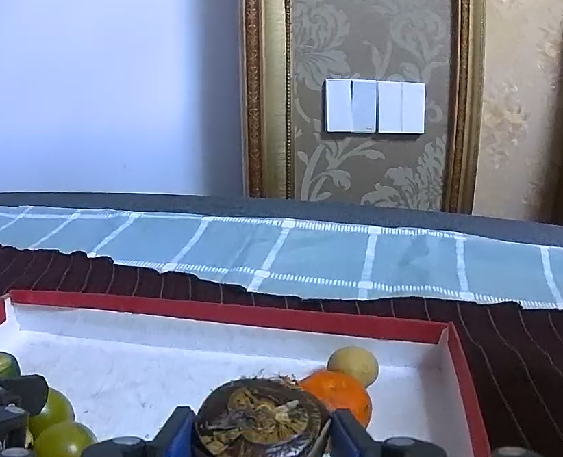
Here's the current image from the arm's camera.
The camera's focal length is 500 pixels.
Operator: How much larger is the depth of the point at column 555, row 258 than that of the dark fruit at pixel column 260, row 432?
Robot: by 344 mm
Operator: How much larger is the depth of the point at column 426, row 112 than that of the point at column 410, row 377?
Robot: by 552 mm
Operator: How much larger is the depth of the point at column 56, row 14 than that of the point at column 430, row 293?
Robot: by 412 mm
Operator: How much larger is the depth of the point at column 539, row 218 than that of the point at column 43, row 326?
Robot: by 656 mm
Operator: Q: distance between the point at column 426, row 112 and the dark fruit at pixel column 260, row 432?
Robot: Around 819 mm.
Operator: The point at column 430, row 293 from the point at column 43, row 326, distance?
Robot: Approximately 312 mm.
